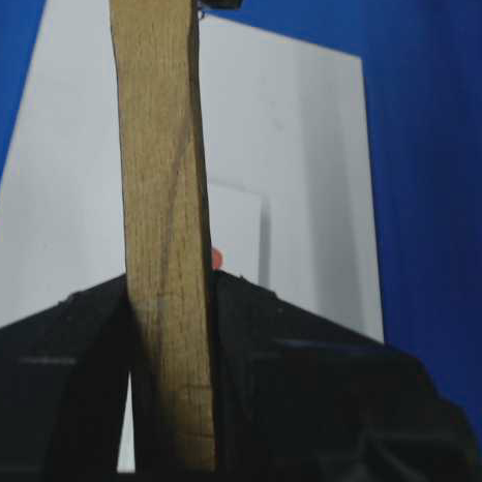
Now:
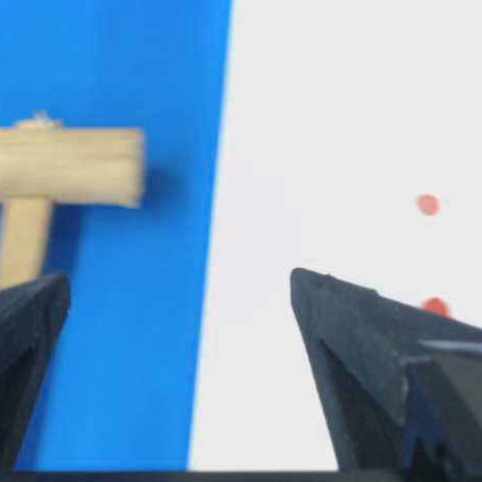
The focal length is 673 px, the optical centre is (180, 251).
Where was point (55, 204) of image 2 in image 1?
out of view
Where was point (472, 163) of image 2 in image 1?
[250, 223]
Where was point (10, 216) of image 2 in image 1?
out of view
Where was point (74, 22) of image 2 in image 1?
out of view
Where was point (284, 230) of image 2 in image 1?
[56, 268]
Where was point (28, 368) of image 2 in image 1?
on the gripper
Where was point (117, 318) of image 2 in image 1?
out of view
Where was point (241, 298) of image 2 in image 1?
out of view
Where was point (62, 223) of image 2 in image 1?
out of view
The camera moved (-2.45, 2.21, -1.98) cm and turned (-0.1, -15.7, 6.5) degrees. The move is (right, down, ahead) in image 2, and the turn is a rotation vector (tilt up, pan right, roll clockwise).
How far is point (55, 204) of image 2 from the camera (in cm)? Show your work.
Same point in image 1: out of view, so can't triangulate
Depth by eye ~ 39.0 cm
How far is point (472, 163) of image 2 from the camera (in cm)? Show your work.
Same point in image 1: (250, 223)
Lens distortion: small
Corrected for the turn = (250, 223) rotated by (0.1, 15.7, -6.5) degrees = (442, 201)
Disparity in y = 201 - 163 = 38 px
Pixels from centre = 201 - 251 = -50 px
Depth = (focal length * move down - pixels from centre * move ahead) / disparity = (673 * 2.21 - (-50) * (-1.98)) / 38 = (1487.33 - 99) / 38 = 1388.33 / 38 = 36.5 cm
